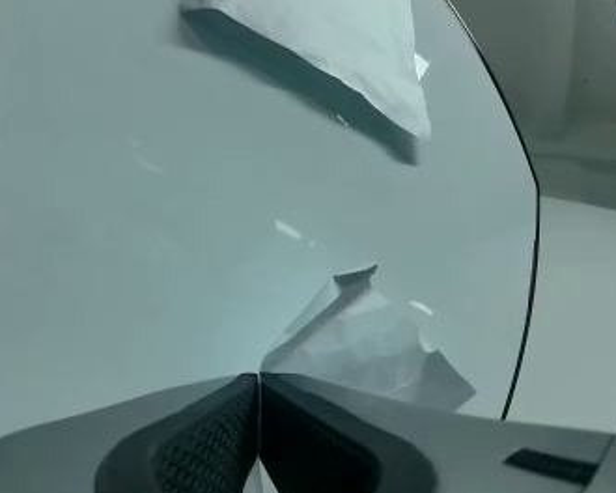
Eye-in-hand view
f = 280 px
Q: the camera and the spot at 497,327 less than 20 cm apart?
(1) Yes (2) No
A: 2
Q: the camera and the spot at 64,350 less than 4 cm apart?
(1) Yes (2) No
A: 2
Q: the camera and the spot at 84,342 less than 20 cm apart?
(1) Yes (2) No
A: 1
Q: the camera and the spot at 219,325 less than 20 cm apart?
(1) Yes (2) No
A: 1
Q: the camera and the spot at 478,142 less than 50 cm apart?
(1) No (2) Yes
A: 2
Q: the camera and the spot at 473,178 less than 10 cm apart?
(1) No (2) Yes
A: 1
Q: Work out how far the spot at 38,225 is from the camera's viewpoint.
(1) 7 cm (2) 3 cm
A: 1
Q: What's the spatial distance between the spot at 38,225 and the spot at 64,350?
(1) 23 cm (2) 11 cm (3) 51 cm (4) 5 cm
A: 4
